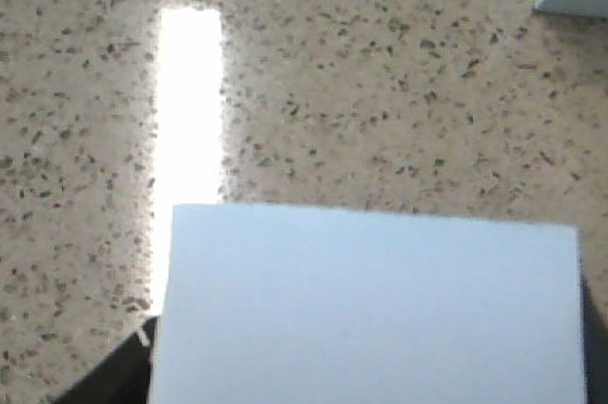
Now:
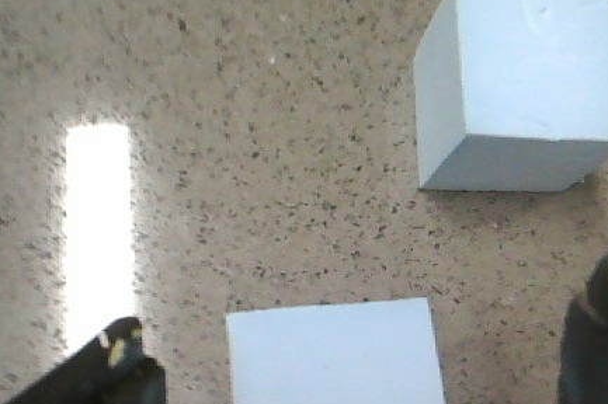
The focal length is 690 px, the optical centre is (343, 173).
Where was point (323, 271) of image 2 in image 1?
[381, 116]
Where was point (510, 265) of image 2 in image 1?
out of view
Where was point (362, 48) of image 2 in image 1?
out of view
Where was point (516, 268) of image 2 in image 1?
out of view
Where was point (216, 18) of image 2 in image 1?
out of view
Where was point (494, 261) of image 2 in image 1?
out of view
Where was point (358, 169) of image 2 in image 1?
out of view
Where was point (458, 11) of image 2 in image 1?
out of view
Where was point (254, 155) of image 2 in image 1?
out of view
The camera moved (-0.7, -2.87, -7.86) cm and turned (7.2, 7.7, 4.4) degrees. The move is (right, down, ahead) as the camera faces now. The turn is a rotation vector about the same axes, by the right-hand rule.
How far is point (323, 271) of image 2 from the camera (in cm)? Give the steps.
Same point in image 1: (381, 116)
Lens distortion: small
Without the rotation = (381, 116) rotated by (-7.2, -7.7, -4.4) degrees = (287, 204)
Parallax in y = 204 - 271 = -67 px
Pixels from centre = 204 - 173 = 31 px
Depth = (focal length * move down - pixels from centre * move ahead) / parallax = (690 * (-2.87) - 31 * (-7.86)) / (-67) = (-1980.3 - (-243.66)) / (-67) = -1736.64 / (-67) = 25.9 cm
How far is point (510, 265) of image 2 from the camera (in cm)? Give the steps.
Same point in image 1: out of view, so can't triangulate
Depth ≈ 27.0 cm
